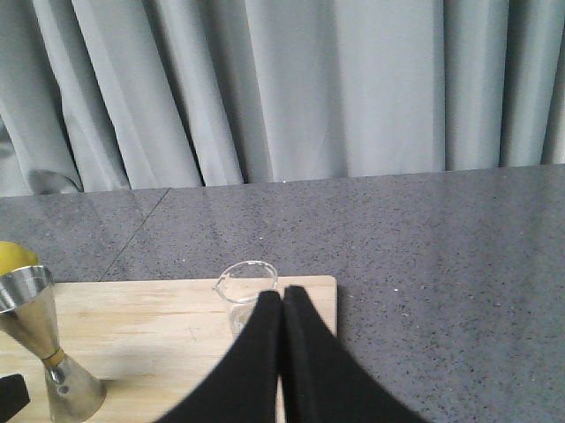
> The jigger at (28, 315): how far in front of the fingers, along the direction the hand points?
Approximately 13.5 cm.
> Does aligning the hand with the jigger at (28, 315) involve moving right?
nope
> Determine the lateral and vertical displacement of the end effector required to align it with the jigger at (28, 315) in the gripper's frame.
16.0 cm left, 9.1 cm down.
